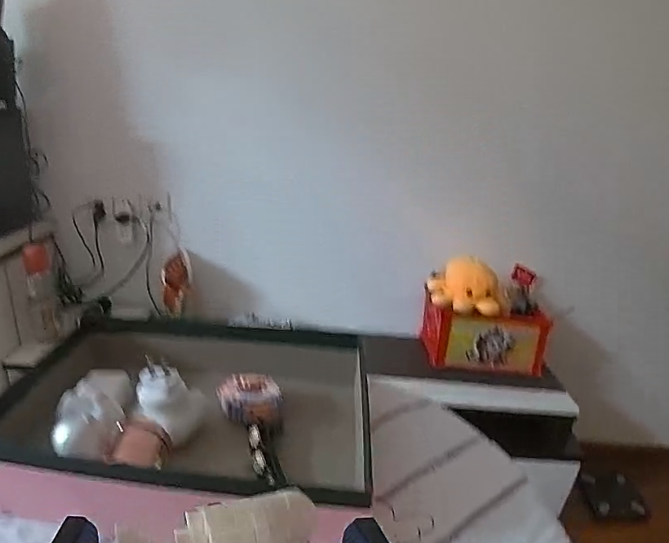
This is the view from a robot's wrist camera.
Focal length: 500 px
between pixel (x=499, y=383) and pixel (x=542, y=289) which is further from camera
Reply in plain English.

Of pixel (x=499, y=383) and pixel (x=542, y=289), the one sitting further away is pixel (x=542, y=289).

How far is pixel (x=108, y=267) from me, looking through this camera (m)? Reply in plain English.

Relative to the camera, pixel (x=108, y=267) sits at a depth of 1.38 m.

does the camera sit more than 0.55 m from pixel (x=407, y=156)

Yes

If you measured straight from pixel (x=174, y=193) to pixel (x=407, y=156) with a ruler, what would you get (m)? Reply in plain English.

The estimated distance from pixel (x=407, y=156) to pixel (x=174, y=193) is 0.64 m.

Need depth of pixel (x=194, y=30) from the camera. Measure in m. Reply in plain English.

In this image, the depth of pixel (x=194, y=30) is roughly 1.24 m.

